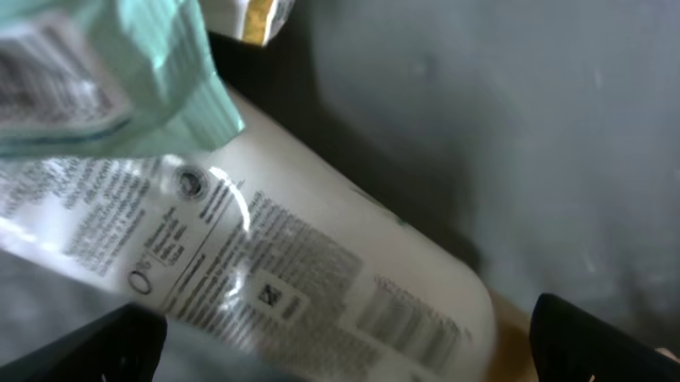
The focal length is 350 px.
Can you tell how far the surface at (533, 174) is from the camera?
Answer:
12.0cm, roughly.
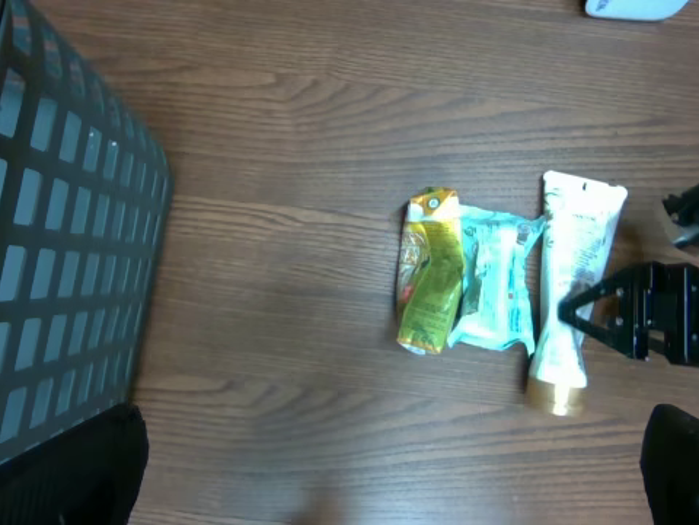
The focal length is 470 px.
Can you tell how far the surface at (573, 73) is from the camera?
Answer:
43.4cm, roughly.
